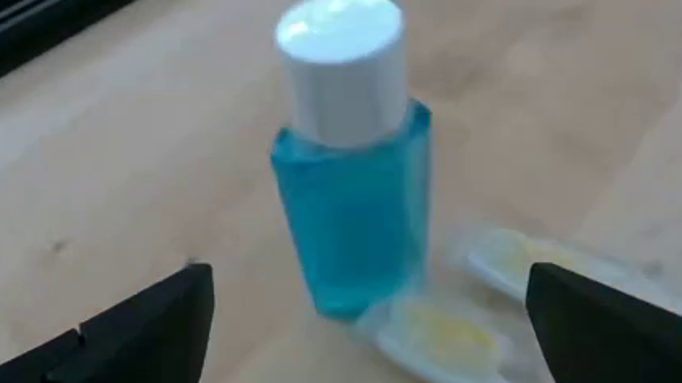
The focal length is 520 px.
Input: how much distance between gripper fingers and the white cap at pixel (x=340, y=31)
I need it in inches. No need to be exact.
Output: approx 2 inches
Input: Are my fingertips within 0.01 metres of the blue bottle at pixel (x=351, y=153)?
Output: no
